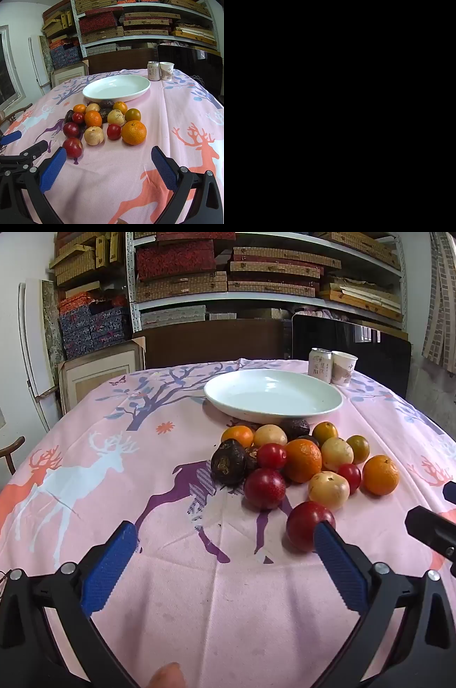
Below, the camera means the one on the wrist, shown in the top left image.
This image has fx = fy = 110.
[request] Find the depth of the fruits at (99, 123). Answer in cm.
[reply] 23.4 cm
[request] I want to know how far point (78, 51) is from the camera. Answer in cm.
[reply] 129.0 cm
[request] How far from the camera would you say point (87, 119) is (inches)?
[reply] 9.1 in
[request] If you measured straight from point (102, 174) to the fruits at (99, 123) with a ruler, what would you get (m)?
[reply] 0.114 m
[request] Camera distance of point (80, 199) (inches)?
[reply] 4.4 in
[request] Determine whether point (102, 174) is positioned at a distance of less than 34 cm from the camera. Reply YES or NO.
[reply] YES
